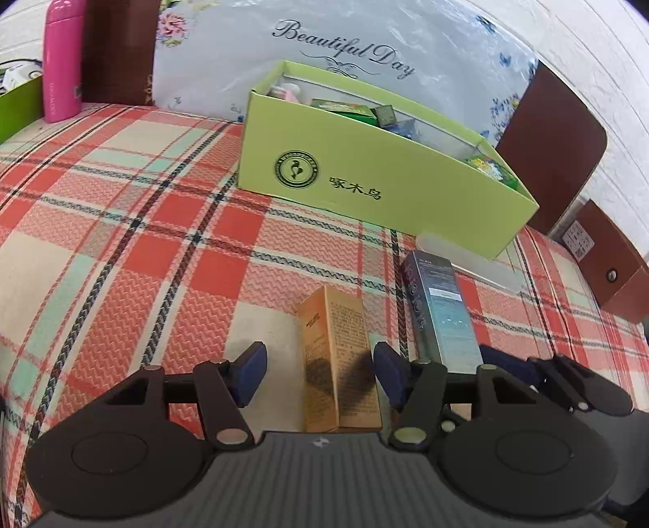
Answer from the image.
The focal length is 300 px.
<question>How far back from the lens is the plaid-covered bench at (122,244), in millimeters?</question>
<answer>176 mm</answer>
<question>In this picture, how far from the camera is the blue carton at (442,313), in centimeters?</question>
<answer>19.4 cm</answer>
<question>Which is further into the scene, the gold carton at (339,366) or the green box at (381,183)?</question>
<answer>the green box</answer>
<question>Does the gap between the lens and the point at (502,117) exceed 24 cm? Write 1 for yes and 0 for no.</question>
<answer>1</answer>
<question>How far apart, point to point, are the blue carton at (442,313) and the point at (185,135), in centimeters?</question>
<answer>30.6 cm</answer>
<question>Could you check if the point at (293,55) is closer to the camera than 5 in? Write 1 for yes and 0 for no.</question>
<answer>0</answer>
